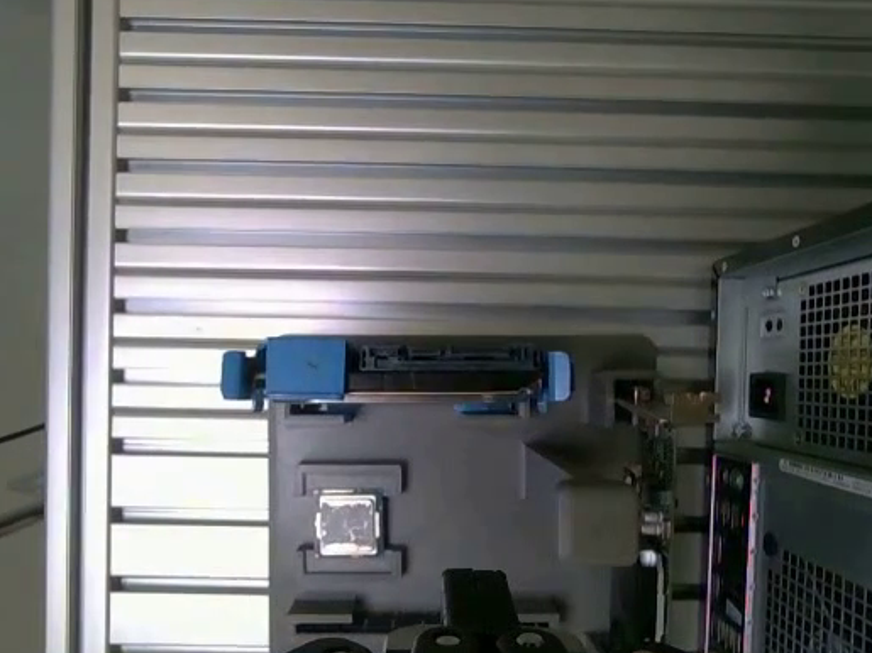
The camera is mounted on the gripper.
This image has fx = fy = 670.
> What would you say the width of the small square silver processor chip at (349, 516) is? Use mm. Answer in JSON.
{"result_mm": 34}
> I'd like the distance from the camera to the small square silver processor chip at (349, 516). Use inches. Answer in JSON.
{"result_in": 14.1}
